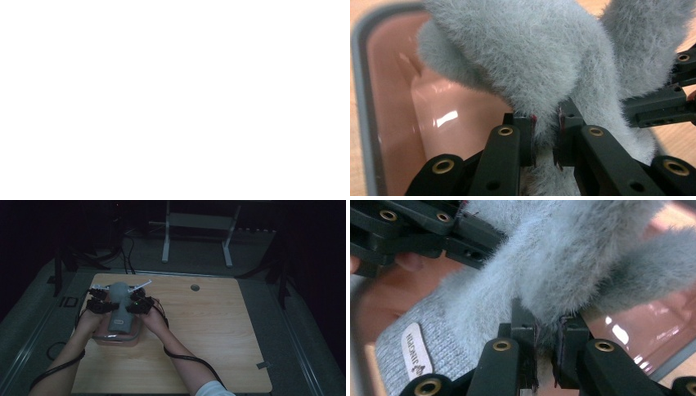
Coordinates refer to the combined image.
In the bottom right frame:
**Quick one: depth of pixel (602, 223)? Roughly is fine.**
Approximately 7 centimeters

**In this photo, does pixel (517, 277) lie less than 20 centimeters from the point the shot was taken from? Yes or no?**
Yes

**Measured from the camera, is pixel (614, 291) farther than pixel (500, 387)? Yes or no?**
Yes

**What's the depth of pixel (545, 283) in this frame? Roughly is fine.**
Approximately 8 centimeters

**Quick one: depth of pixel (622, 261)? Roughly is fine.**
Approximately 9 centimeters

